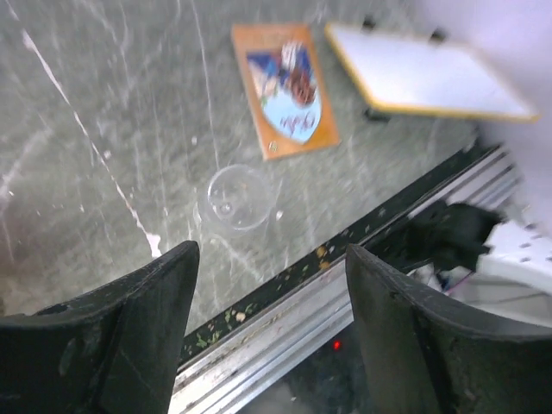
> What's the end-to-end length of the card at (290,108)? No need to be exact.
Somewhere around 201 millimetres.
